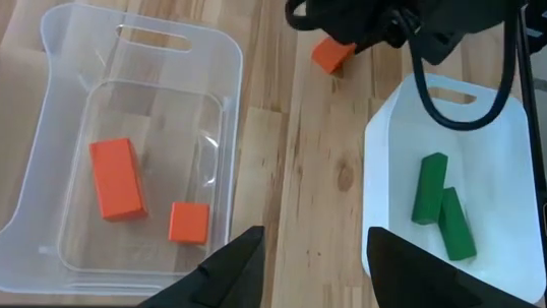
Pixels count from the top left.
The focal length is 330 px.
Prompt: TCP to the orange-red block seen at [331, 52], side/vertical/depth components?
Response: 3.2 centimetres to the right / 7.0 centimetres up / 28.7 centimetres forward

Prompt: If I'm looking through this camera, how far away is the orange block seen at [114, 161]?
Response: 25.6 centimetres

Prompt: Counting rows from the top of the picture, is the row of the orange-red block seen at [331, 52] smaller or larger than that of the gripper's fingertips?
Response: smaller

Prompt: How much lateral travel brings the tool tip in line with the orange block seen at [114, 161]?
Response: 15.0 centimetres to the left

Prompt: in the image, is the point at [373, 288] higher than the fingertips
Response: no

